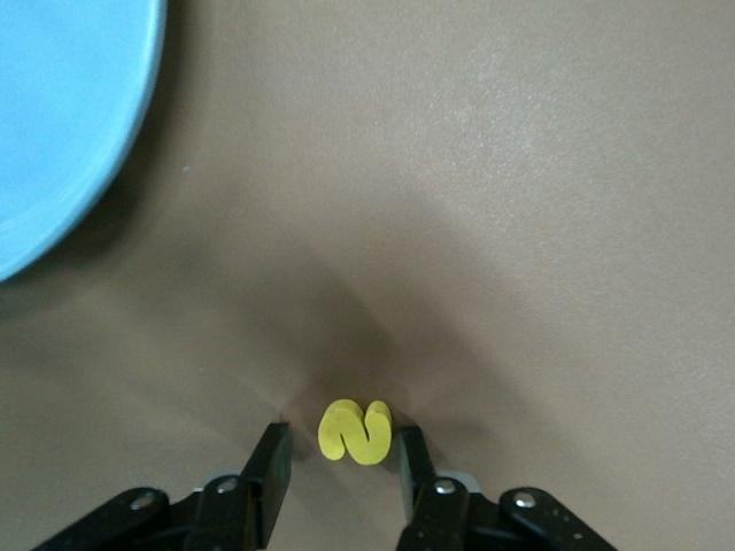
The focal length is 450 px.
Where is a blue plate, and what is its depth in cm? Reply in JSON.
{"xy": [80, 60], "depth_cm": 13.5}
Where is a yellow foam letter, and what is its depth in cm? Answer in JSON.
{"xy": [342, 429], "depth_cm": 14.7}
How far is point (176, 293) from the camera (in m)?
0.150
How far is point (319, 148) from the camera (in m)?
0.139
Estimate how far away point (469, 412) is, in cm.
15.1
